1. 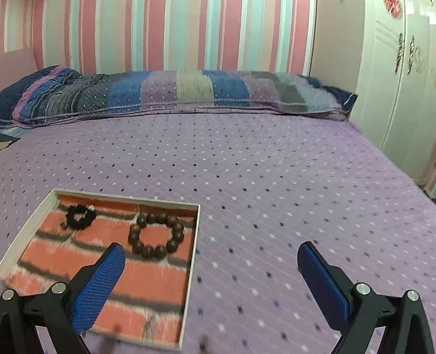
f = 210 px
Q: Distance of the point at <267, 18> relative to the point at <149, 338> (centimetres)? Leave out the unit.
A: 172.4
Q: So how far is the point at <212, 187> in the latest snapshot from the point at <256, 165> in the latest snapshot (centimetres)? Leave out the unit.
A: 15.3
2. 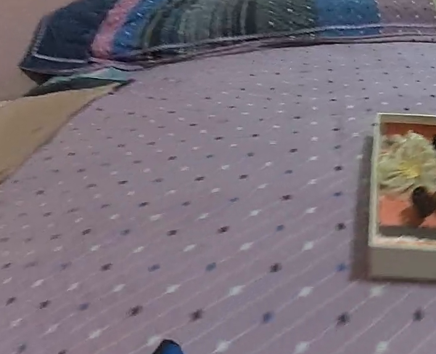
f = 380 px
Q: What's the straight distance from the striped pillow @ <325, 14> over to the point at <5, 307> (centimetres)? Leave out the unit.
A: 94.0
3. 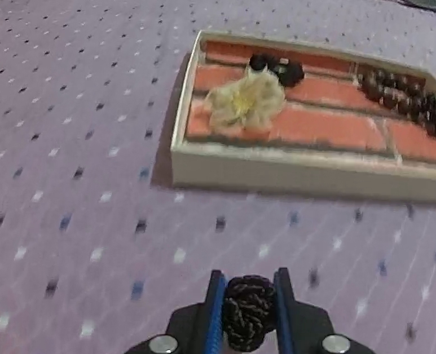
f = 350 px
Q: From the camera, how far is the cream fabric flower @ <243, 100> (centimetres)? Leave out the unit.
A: 31.2
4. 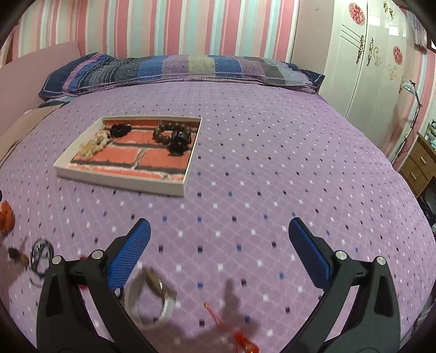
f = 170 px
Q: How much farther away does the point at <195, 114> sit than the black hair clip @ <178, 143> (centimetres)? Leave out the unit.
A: 16.9
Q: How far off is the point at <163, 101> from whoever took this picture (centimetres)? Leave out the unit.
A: 59.4
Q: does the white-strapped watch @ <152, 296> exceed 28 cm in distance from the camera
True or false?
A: false
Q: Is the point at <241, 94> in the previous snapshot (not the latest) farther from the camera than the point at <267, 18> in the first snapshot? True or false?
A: false
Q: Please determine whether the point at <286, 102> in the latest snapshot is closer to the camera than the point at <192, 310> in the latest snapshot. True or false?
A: false
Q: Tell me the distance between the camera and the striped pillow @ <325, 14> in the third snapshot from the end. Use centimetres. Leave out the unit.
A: 91.6
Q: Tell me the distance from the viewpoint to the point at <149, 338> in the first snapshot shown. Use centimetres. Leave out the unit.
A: 19.1
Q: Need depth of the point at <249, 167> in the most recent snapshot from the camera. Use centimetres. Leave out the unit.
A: 34.5
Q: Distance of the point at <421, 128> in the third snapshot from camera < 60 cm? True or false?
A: true
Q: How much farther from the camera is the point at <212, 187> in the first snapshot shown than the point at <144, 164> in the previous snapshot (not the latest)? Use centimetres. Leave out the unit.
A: 18.2
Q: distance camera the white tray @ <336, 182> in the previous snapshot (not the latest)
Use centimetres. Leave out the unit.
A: 24.8
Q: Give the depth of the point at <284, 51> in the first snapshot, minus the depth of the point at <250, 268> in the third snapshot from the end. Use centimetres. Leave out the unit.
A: 102.4
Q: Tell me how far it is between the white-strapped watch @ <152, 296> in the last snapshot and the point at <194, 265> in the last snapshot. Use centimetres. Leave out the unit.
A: 6.9
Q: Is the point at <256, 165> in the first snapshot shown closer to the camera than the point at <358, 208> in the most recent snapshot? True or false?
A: false
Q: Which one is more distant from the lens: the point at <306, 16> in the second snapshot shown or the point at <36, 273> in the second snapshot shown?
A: point at <306, 16> in the second snapshot shown
